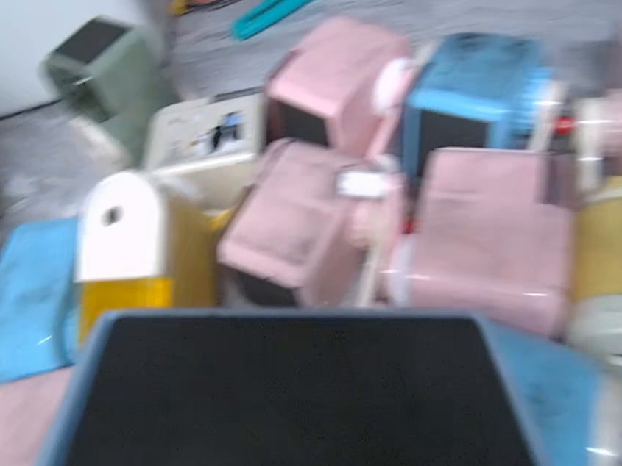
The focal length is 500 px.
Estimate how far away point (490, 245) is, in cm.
21.4
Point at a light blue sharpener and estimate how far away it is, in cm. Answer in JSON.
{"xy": [475, 100], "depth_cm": 24.8}
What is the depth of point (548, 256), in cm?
20.4
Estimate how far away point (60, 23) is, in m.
0.389
